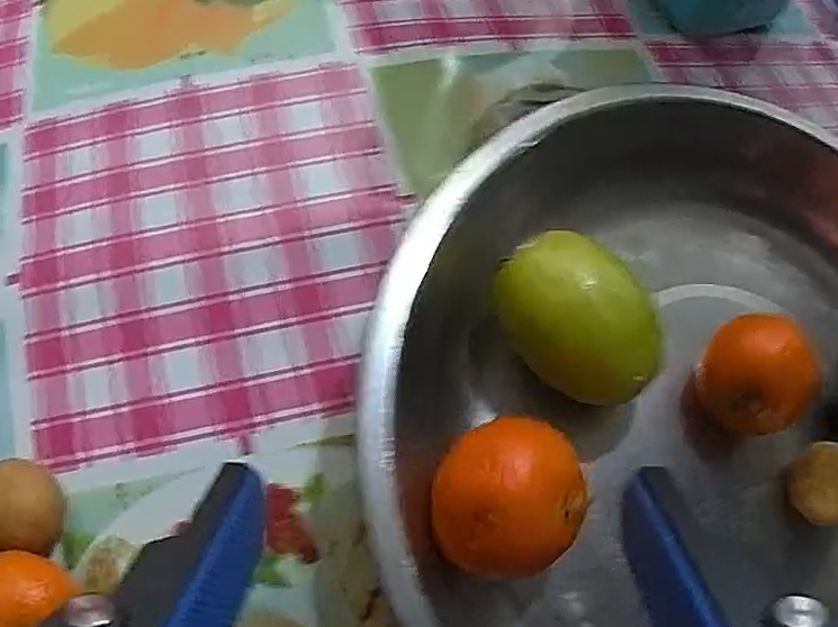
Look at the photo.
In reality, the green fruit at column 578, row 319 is 5.0 cm wide.
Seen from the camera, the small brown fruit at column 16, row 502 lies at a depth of 14.3 cm.
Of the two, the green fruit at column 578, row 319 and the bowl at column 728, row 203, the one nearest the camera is the green fruit.
